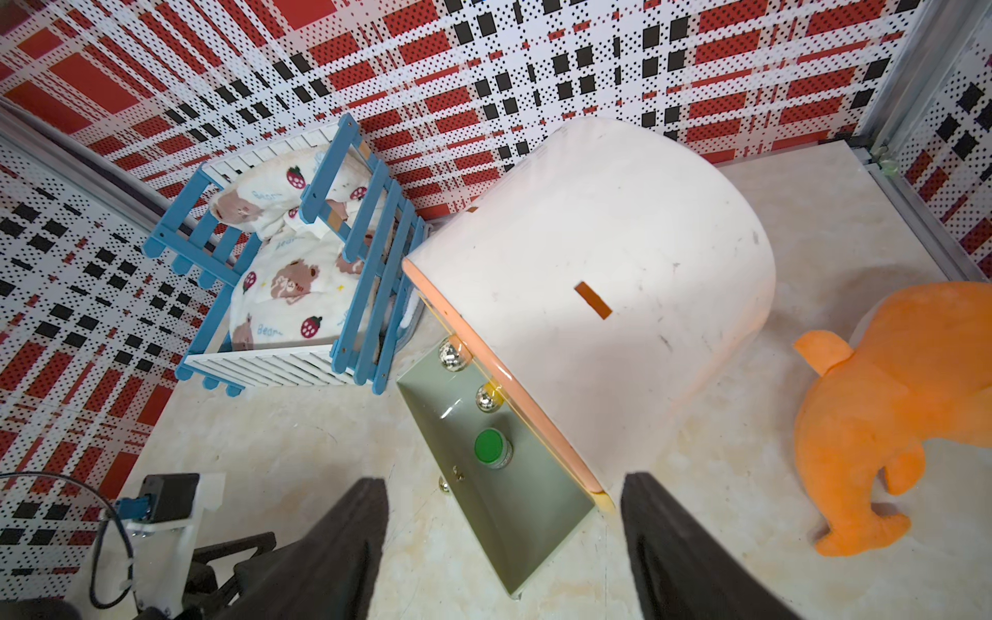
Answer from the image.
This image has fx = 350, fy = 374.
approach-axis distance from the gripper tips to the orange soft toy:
14 centimeters
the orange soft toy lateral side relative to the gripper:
right
